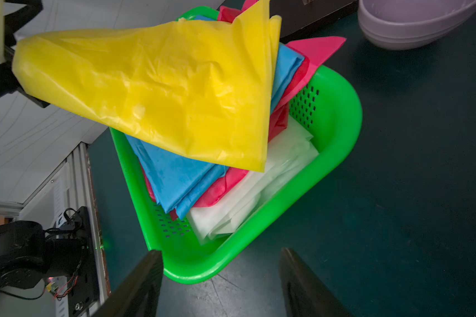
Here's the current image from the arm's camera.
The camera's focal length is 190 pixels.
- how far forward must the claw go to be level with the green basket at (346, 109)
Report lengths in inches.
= 4.7
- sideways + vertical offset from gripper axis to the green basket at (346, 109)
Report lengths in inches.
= right by 4.9, up by 1.8
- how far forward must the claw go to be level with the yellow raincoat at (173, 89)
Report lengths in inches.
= 5.4
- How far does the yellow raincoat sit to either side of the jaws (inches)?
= left by 1.8
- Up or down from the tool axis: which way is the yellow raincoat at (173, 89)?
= up
